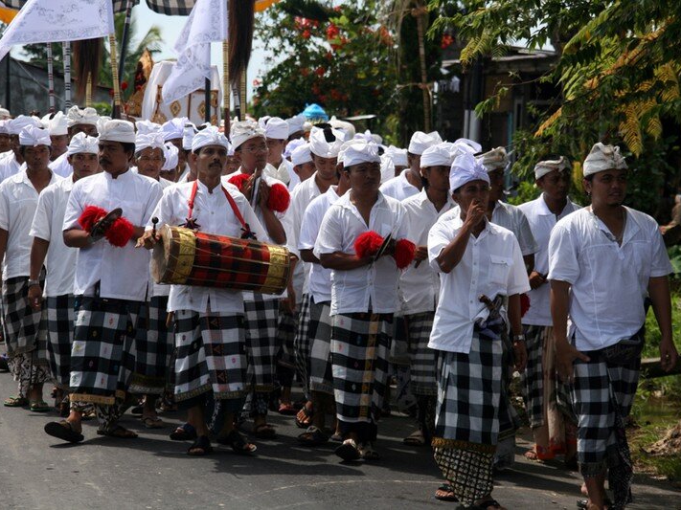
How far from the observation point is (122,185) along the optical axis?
591 inches

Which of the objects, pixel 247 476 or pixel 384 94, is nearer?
pixel 247 476

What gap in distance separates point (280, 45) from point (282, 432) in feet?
119

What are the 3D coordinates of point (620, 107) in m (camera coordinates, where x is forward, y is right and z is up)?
(13.42, 1.80, 0.95)

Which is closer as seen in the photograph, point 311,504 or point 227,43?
point 311,504

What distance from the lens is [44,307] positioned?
17.4 metres

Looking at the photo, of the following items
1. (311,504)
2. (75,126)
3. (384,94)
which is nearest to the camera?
(311,504)

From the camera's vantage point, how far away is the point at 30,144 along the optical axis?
17.4m

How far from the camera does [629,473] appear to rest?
1182 cm

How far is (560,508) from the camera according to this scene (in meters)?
12.4

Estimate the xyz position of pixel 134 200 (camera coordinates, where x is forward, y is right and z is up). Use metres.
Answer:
(14.99, -1.48, 0.39)

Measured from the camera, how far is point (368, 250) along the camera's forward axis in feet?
46.6

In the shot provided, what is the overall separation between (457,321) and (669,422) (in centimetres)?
521

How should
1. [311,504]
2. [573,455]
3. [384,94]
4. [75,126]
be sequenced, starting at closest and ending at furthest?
[311,504] < [573,455] < [75,126] < [384,94]

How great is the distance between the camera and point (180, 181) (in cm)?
1861

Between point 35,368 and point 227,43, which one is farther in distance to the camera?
point 227,43

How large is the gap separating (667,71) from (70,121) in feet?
25.5

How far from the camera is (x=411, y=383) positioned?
15488 millimetres

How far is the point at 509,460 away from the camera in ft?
45.3

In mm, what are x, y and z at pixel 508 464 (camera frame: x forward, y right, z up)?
(13820, 1109, -1388)

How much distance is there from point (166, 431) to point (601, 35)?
521 centimetres

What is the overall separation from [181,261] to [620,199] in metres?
3.06

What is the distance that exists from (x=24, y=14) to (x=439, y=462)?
9.79 m
